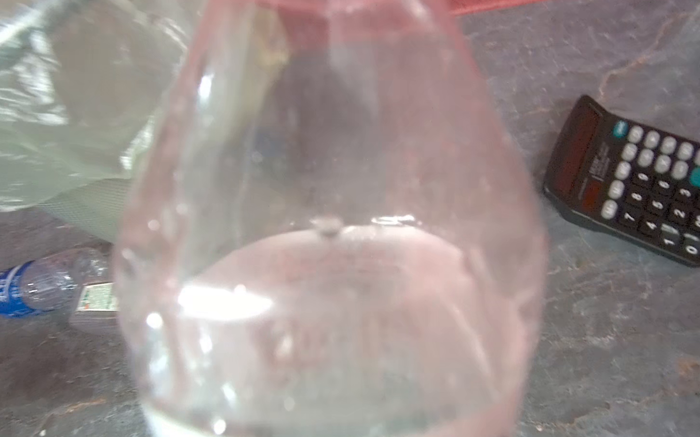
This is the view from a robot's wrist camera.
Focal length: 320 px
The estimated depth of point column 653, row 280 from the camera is 11.5 inches.
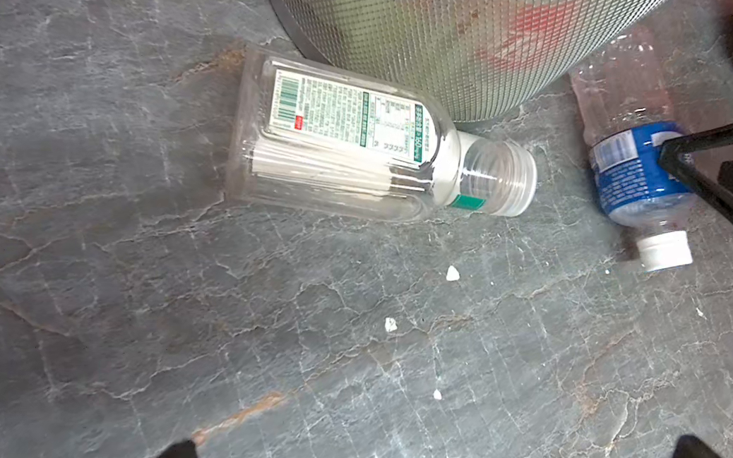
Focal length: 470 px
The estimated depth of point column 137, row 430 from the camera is 8.6 inches.
